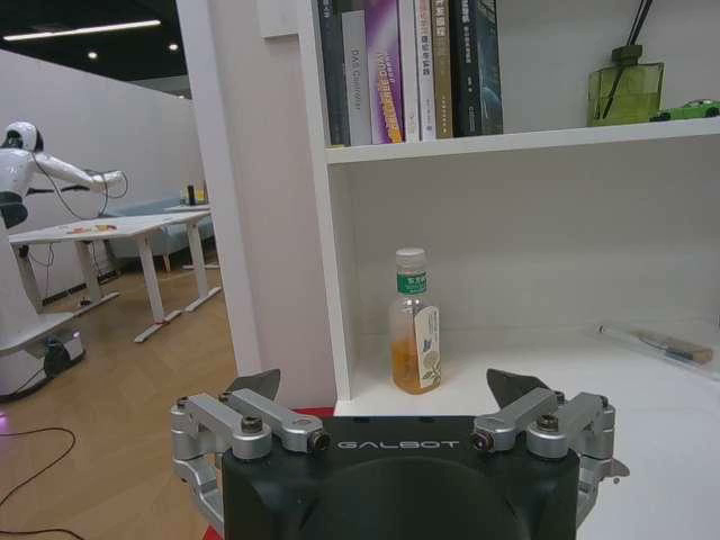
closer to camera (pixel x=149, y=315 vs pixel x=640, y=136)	pixel x=640, y=136
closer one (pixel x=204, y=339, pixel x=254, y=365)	pixel x=254, y=365
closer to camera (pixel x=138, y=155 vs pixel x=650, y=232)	pixel x=650, y=232
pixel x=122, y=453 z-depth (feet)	5.7
